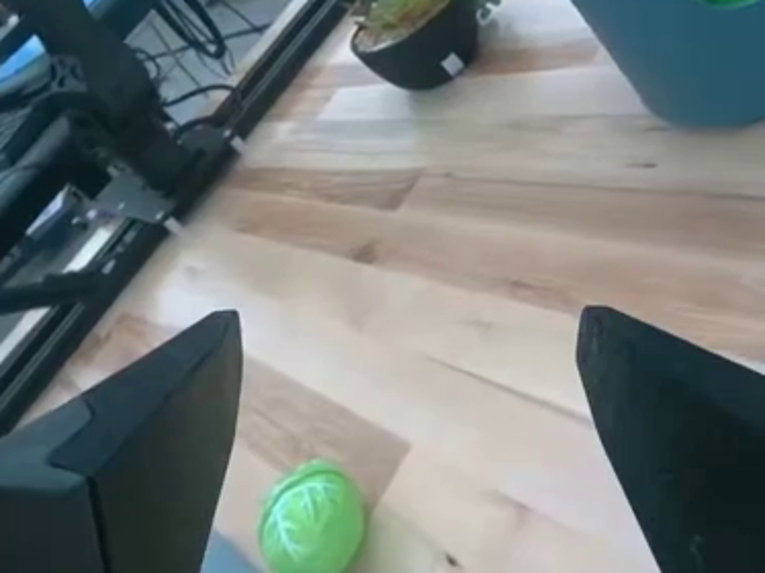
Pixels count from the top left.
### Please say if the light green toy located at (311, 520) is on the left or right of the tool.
left

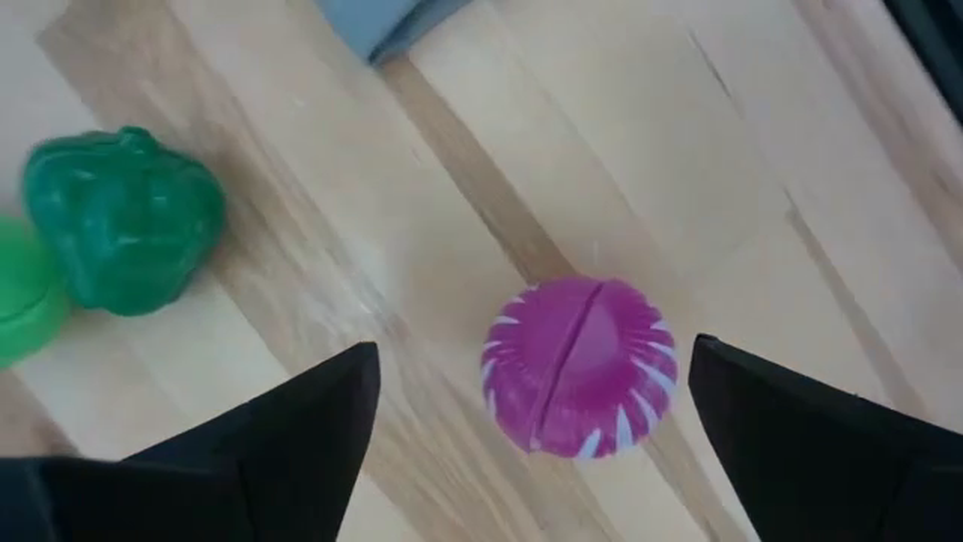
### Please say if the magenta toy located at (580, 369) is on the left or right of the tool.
right

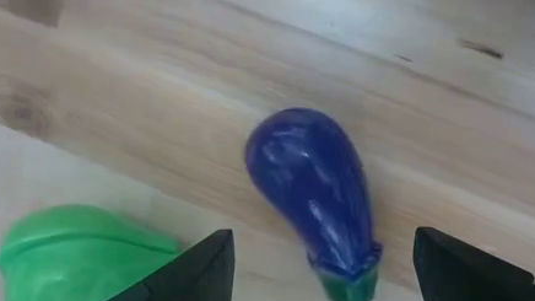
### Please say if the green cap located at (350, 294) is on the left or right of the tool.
right

